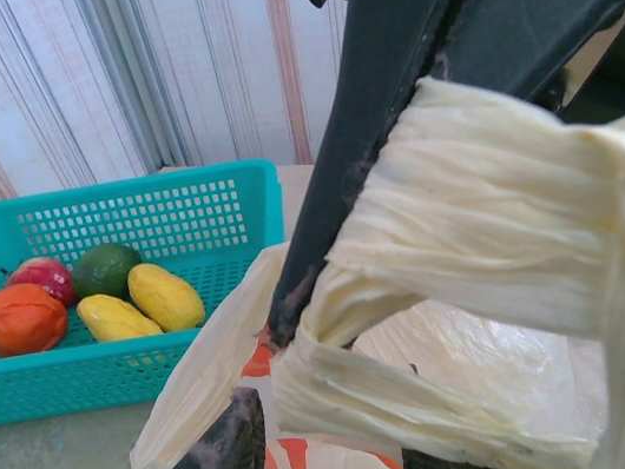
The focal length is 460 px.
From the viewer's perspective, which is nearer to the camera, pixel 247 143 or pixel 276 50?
pixel 276 50

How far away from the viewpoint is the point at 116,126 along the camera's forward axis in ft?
2.42

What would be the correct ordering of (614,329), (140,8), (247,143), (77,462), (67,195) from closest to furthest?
(614,329), (77,462), (67,195), (140,8), (247,143)

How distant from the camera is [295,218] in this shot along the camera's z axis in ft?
1.99

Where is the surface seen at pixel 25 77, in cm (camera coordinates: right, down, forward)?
(-35.9, -19.6, 58.3)

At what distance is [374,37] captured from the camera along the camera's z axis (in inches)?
2.41

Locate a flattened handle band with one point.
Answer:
(422, 404)

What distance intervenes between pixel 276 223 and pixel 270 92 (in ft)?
1.26

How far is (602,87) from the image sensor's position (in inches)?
3.99

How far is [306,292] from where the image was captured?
0.237 feet

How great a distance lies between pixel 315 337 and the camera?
73 mm

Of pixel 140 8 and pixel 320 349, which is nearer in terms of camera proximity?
pixel 320 349

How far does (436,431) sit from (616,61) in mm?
85

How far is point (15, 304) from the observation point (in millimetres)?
432

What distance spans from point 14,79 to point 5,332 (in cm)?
32.6

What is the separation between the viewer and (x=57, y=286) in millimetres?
494

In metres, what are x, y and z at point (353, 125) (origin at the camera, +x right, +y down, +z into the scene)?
(0.005, -0.015, 0.062)
